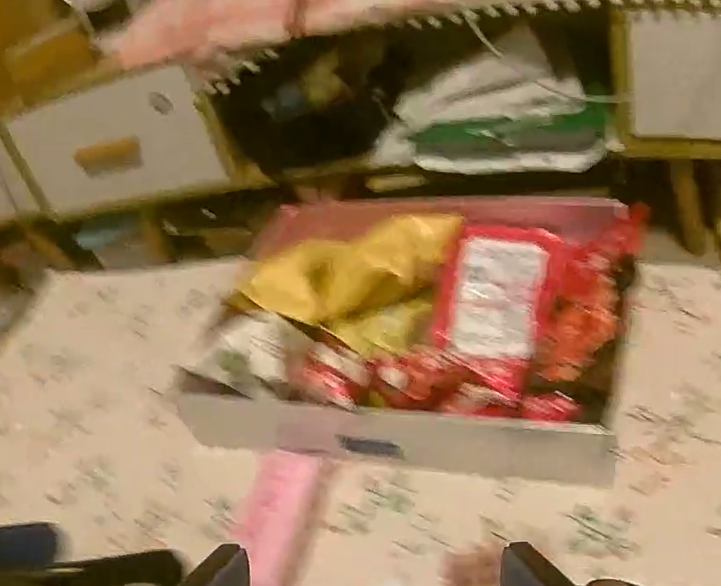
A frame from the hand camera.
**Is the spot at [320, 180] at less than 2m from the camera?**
Yes.

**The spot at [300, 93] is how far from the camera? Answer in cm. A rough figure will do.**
79cm.

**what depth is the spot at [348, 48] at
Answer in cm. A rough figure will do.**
82cm.

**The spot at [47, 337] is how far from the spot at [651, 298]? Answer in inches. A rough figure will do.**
19in.

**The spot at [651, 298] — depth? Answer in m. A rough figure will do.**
0.40m.

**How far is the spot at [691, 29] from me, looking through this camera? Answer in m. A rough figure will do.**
0.64m.

